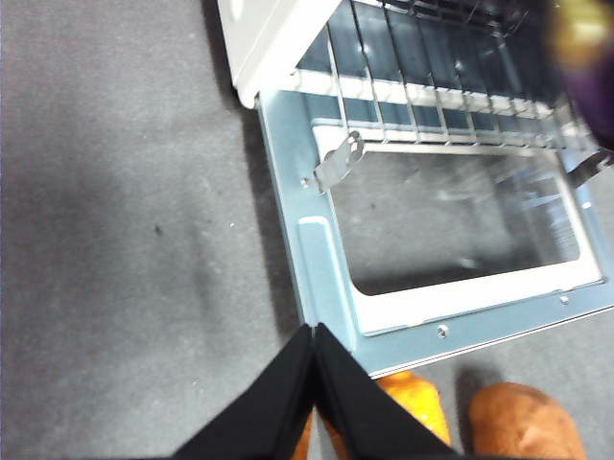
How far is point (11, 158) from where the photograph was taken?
8.36 inches

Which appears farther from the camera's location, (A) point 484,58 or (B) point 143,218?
(A) point 484,58

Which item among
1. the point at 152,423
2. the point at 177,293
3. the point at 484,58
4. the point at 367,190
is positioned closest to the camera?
the point at 152,423

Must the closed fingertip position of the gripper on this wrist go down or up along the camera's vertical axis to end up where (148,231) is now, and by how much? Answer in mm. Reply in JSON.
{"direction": "up", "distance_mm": 29}

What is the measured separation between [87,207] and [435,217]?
23.9cm

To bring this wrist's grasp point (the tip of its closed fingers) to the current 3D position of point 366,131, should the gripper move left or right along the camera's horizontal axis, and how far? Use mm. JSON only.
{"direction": "right", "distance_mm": 33}

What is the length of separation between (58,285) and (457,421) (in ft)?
0.827

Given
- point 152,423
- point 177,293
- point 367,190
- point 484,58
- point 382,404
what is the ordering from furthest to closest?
point 484,58 → point 367,190 → point 177,293 → point 152,423 → point 382,404

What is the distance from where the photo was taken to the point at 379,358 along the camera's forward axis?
0.738 ft

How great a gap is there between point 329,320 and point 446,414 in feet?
0.425

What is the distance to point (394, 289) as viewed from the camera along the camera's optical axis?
29.7cm

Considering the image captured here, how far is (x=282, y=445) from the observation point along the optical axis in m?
0.079

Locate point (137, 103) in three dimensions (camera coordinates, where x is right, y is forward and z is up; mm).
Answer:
(-102, 252, 73)

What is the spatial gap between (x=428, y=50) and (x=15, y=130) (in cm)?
28.7

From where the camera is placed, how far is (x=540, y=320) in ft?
0.966

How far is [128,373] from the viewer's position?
0.207 m

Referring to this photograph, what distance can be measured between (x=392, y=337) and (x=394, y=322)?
0.034ft

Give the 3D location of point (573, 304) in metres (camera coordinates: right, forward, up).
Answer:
(0.188, 0.318, -0.054)

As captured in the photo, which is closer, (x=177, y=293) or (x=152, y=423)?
(x=152, y=423)

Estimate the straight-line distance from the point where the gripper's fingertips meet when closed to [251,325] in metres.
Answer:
0.127

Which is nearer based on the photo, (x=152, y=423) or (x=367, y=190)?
(x=152, y=423)

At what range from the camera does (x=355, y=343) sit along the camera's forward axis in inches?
8.71

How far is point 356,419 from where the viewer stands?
0.242 feet

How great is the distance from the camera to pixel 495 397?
27.9cm

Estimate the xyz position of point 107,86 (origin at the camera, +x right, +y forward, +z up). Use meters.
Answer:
(-0.116, 0.247, 0.081)

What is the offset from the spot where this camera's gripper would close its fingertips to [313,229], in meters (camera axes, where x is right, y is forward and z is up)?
(-0.002, 0.109, 0.030)
